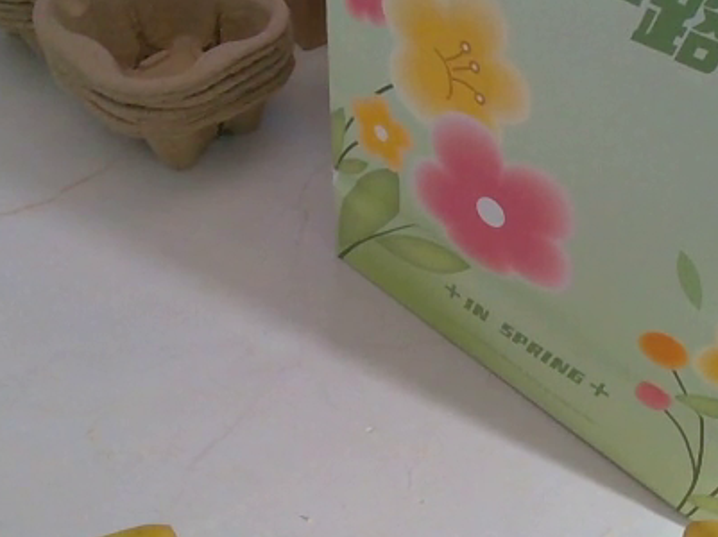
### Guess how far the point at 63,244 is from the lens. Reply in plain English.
The camera sees the point at 63,244 at a depth of 34.7 cm.

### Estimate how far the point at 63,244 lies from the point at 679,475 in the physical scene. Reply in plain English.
From the point at 679,475 to the point at 63,244 it is 29.1 cm.

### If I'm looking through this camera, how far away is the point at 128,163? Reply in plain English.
The distance between the lens and the point at 128,163 is 38.1 cm.

